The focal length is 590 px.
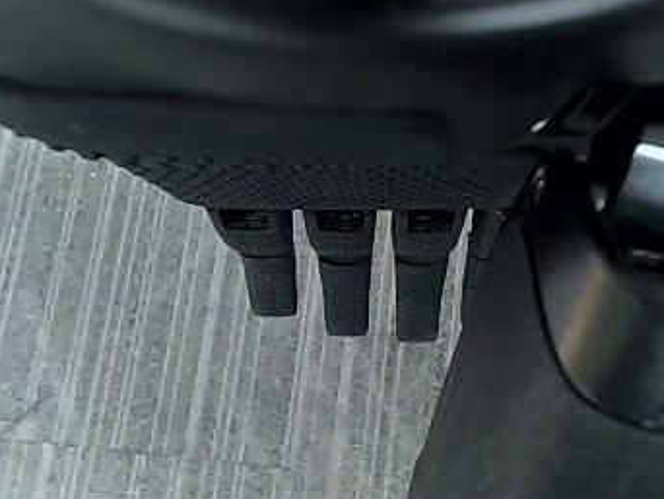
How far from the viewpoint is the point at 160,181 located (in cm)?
8.9

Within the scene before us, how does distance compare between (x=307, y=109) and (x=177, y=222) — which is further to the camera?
(x=177, y=222)

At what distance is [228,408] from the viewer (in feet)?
1.912

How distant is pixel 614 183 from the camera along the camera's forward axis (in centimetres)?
5.2

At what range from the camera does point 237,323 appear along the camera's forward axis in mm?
607

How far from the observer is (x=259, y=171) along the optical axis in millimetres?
82

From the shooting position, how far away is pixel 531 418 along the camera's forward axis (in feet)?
0.175

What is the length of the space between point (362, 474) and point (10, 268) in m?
0.458

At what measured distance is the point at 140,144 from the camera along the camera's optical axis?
0.066 meters

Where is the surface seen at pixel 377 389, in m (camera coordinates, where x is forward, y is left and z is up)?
(0.549, -0.044, -0.134)

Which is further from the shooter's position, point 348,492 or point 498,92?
point 348,492

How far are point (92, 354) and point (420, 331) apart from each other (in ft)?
1.779

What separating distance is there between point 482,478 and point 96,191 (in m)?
0.704

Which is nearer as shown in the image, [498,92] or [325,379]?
[498,92]

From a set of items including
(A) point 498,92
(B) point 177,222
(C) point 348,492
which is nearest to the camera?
(A) point 498,92

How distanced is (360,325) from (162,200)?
1.713 ft

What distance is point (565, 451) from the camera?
0.168 feet

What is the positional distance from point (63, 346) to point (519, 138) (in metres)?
0.675

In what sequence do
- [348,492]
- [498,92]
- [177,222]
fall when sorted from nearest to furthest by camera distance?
[498,92] → [348,492] → [177,222]

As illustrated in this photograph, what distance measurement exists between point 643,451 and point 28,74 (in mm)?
66

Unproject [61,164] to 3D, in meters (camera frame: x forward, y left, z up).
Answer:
(0.724, 0.305, 0.093)

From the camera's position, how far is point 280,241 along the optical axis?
14.5 centimetres

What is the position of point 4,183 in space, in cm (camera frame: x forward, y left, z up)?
(73.8, 37.4, 7.2)
